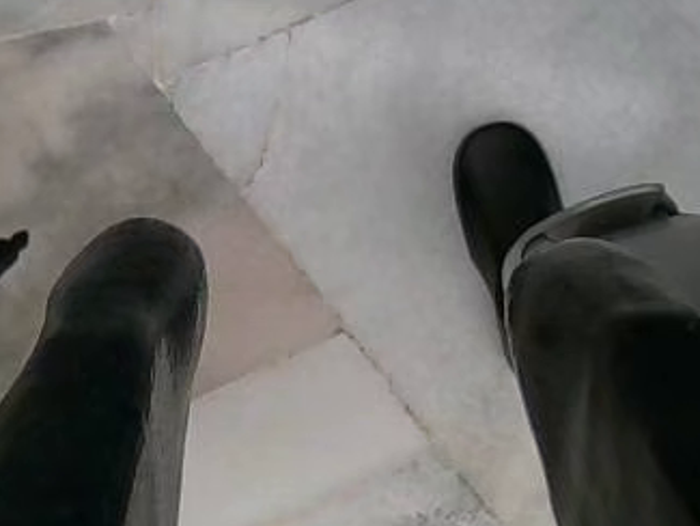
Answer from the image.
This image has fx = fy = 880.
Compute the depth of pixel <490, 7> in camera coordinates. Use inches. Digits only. 23.8
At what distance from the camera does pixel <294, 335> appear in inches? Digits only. 25.8
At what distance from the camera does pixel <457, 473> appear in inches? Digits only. 26.4
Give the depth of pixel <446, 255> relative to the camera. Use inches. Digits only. 25.2
